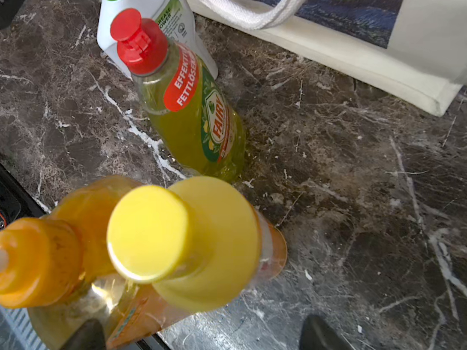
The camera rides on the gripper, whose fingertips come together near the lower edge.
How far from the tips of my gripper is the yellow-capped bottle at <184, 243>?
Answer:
3.3 centimetres
